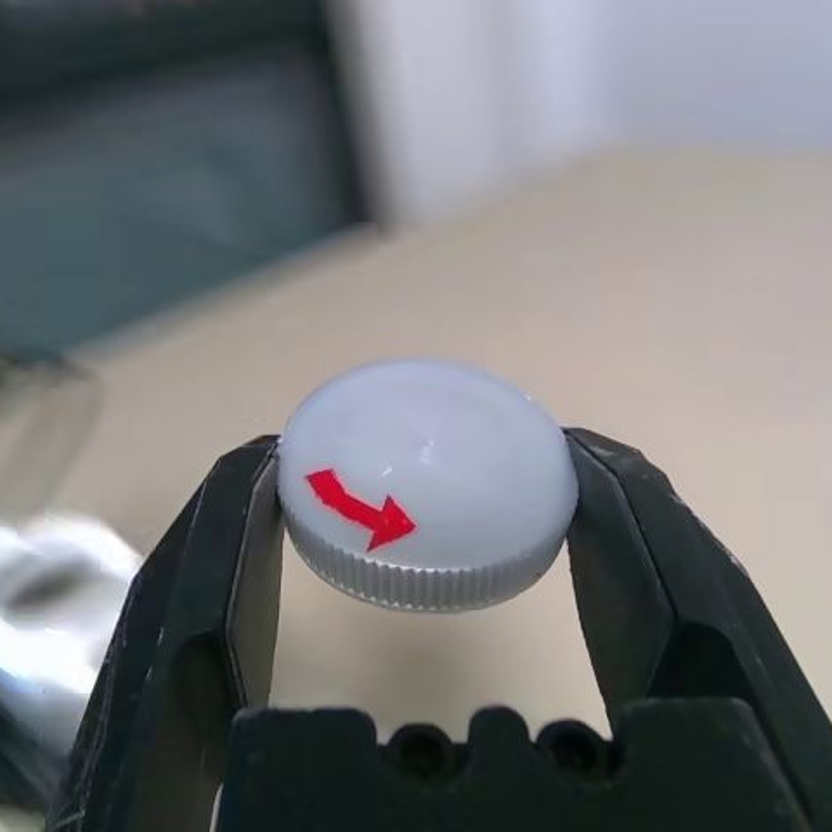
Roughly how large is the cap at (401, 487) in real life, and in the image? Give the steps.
Real size ≈ 5.2 cm
Edge pixels: (278, 487), (578, 487)
Apparent size = 578 − 278 = 300 px
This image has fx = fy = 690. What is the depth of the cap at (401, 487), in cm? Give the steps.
Distance = focal length × real size / apparent size = 690 × 5.2 / 300 = 12.0 cm
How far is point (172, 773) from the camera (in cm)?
7.2
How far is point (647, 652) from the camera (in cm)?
8.8
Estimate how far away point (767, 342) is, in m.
0.543
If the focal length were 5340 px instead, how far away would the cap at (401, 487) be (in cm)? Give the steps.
Distance = focal length × real size / apparent size = 5340 × 5.2 / 300 = 92.6 cm
